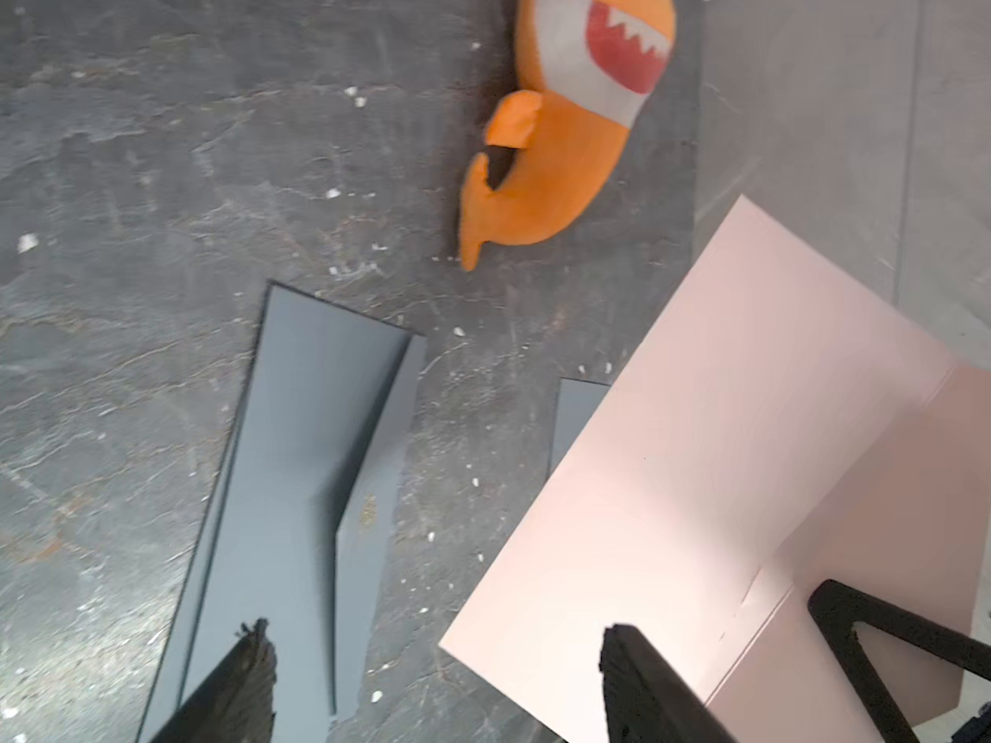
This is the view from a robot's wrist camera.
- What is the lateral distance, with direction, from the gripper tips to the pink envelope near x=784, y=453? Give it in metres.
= 0.145 right
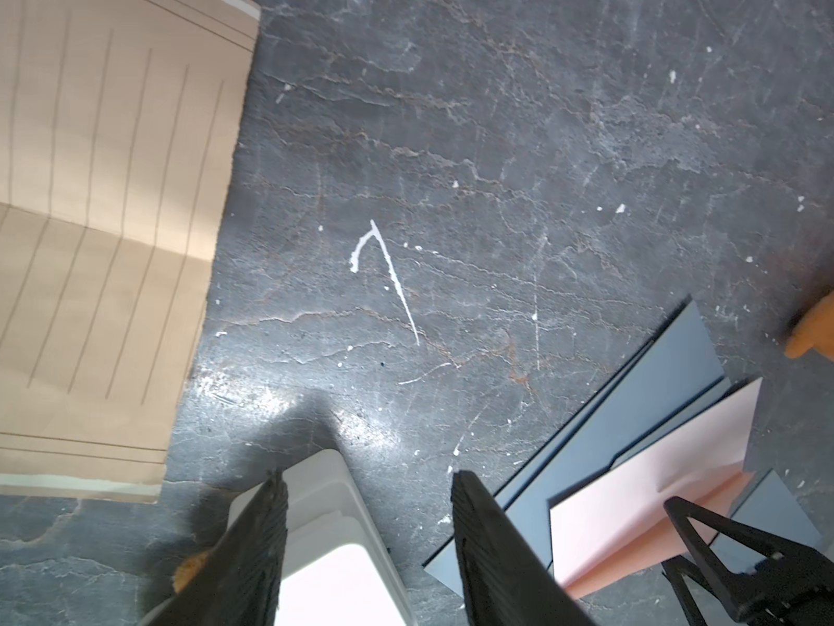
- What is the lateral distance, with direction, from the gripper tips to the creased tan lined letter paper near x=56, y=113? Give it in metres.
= 0.110 left
